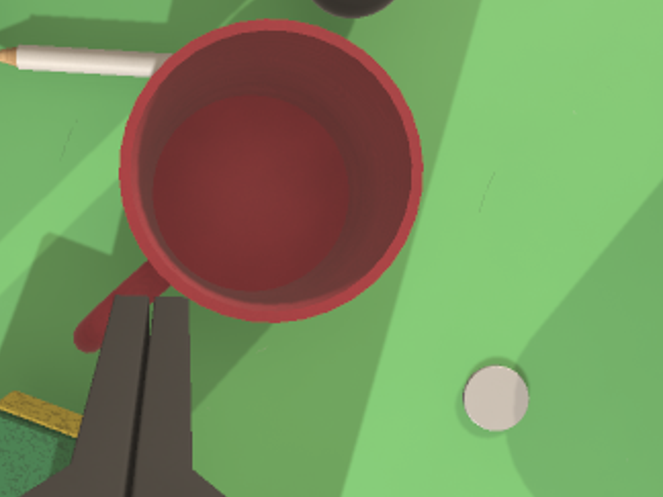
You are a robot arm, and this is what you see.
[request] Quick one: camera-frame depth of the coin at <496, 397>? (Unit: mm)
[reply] Approximately 298 mm.
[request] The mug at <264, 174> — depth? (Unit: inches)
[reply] Approximately 11.0 in.
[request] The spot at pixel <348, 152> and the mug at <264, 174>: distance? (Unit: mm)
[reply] Approximately 33 mm.
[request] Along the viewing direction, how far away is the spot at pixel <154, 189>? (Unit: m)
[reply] Approximately 0.273 m.
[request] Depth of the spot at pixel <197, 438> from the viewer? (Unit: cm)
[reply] Approximately 28.1 cm.
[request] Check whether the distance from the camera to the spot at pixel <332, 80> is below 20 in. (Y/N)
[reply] Y.
